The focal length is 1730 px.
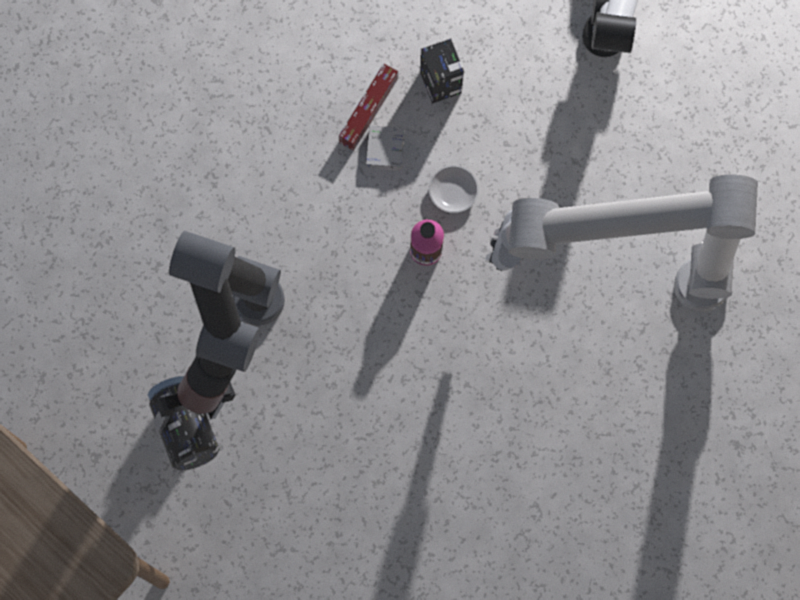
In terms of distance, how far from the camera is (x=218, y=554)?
10.741 ft

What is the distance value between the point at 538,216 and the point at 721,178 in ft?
1.057

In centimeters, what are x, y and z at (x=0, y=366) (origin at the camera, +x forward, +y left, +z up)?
(335.7, 77.7, -12.9)

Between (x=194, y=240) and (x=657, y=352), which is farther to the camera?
(x=657, y=352)

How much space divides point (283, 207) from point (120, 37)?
49.5cm

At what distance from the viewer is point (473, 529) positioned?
3288 millimetres

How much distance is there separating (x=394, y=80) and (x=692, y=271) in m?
0.713

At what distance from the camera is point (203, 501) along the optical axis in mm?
3297

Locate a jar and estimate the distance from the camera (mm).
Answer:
[184, 431], 2968 mm

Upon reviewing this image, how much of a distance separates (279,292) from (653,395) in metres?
0.754

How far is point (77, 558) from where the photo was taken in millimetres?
2814

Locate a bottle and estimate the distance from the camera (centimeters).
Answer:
(426, 242), 329.2 centimeters

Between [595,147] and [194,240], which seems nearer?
[194,240]

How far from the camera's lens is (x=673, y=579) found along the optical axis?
3.267 metres

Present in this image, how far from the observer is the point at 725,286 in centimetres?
324.7

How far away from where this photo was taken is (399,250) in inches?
134.52

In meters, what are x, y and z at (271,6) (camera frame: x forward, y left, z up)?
(3.538, 0.263, 0.602)

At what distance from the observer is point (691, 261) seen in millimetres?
3289

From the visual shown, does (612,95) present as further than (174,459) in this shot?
Yes
